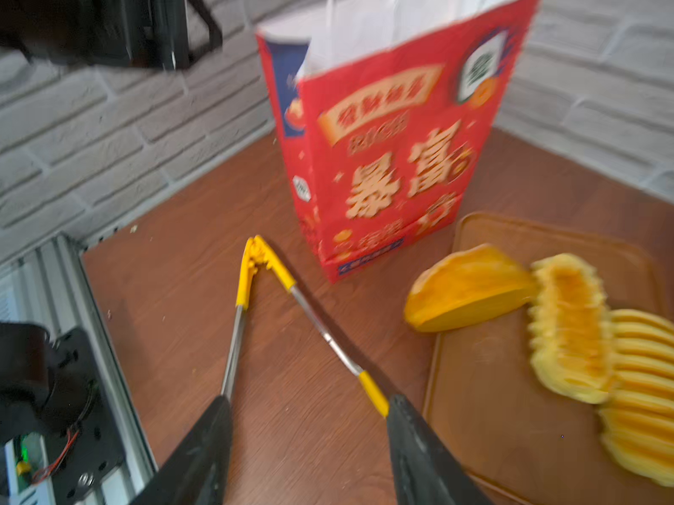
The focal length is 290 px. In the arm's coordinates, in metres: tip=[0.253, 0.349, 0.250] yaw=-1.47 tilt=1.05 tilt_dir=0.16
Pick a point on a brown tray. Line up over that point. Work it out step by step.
Brown tray: at (519, 433)
Going straight down, the gripper lands at: (340, 439)
Gap right in the image ~ 0.181 m
Gap up in the image ~ 0.005 m
Image right, in the arm's axes = (cos(yaw), sin(yaw)) = (cos(-1.47), sin(-1.47)) = (0.101, -0.995)
Image up, in the arm's axes = (-sin(yaw), cos(yaw)) = (0.995, 0.101)
Move = gap right * image right + gap up * image up = 0.181 * (0.101, -0.995) + 0.005 * (0.995, 0.101) = (0.023, -0.180) m
Target = tip + move = (0.253, 0.349) + (0.023, -0.180) = (0.276, 0.169) m
Length of the move = sqrt(0.023**2 + (-0.180)**2) = 0.181 m
Lined up to begin with (within 0.02 m)? 0.181 >= 0.02, so no
